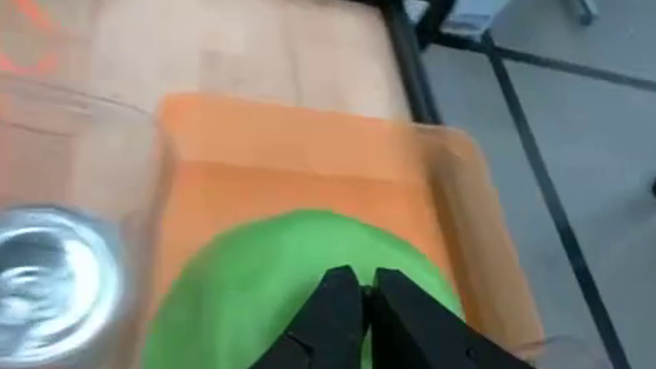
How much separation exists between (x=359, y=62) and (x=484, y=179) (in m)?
0.20

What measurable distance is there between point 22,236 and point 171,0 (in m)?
0.31

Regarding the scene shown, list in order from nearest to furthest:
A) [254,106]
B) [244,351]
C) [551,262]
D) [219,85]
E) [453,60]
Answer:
[244,351]
[254,106]
[219,85]
[551,262]
[453,60]

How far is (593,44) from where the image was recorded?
2528 mm

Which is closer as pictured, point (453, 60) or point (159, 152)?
point (159, 152)

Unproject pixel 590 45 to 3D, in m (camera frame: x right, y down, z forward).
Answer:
(1.192, -0.631, 2.506)

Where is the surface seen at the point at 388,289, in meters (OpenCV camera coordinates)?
(0.010, 0.018, 0.092)

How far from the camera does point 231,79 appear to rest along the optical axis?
1.563 ft

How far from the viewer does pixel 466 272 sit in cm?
43.1

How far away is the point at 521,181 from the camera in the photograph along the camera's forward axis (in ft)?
6.11

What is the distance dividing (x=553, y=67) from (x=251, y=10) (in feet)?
6.80

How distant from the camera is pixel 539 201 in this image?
1.84 m

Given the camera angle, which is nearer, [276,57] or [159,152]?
[159,152]

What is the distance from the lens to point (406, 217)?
0.46m

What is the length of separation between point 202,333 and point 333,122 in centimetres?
31.3

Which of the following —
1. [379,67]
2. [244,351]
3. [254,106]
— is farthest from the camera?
[379,67]

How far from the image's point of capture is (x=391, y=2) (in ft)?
1.98

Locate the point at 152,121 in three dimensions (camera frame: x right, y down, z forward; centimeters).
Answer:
(-13.8, -5.0, 42.1)

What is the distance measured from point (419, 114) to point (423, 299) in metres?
0.45

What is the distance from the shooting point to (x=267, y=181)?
42.7 centimetres

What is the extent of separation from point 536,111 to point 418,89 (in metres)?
1.73

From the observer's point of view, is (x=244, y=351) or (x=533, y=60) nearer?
(x=244, y=351)

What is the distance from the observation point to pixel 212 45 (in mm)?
490
